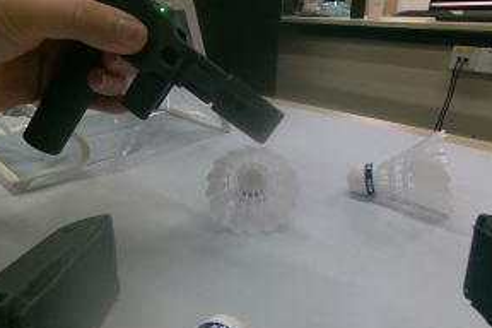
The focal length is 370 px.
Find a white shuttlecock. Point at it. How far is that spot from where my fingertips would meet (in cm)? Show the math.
Where the fingertips would meet: pixel (286, 224), depth ≈ 11.2 cm
White shuttlecock: pixel (251, 192), depth ≈ 26.8 cm
Forward = object depth − fingertip depth = 26.8 − 11.2 = 15.6 cm
Right of the fingertips ≈ -1.3 cm
Down from the fingertips ≈ -1.4 cm
Straight-line distance = √(forward² + right² + down²) = √(15.6² + (-1.3)² + (-1.4)²) = 15.7 cm
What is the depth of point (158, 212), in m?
0.293
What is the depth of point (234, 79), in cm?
20.7
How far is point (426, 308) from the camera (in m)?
0.200
